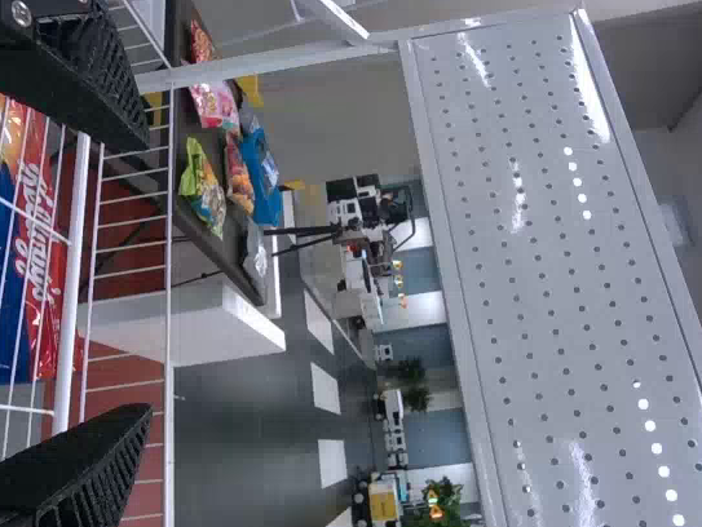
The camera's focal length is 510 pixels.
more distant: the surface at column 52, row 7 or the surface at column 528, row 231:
the surface at column 528, row 231
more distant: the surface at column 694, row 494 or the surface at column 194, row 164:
the surface at column 194, row 164
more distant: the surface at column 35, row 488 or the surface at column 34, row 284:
the surface at column 34, row 284
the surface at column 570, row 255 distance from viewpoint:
417 millimetres
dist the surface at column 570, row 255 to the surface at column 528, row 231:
39 millimetres
